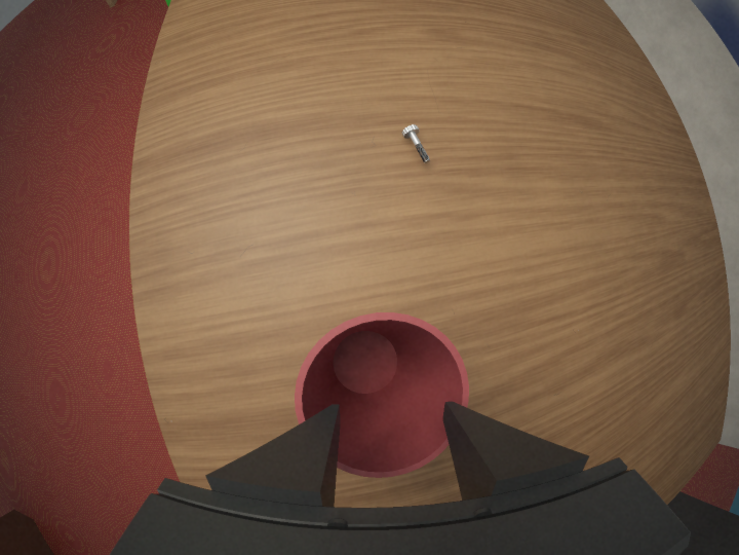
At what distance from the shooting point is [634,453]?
0.231 m

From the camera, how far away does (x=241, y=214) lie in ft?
0.708

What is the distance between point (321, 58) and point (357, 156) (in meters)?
0.120

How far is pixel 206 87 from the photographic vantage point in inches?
8.82

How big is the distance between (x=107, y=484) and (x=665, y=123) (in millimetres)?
1942

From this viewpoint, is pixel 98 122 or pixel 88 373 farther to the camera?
pixel 98 122

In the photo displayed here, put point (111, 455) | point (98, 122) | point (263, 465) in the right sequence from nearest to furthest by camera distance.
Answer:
point (263, 465) < point (111, 455) < point (98, 122)

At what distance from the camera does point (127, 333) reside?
781 millimetres

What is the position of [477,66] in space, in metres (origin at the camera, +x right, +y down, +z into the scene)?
(0.114, -0.223, 0.255)

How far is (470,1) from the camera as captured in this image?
27.2 centimetres

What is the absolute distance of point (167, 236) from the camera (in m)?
0.208

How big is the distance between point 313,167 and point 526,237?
0.186 meters

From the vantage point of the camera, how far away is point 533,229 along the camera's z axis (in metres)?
0.239

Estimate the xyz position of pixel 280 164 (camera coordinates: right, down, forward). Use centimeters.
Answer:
(-7.0, -8.9, 22.3)

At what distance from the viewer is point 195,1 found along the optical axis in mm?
235

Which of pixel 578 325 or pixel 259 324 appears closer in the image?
pixel 259 324

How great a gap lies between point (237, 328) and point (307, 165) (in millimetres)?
134
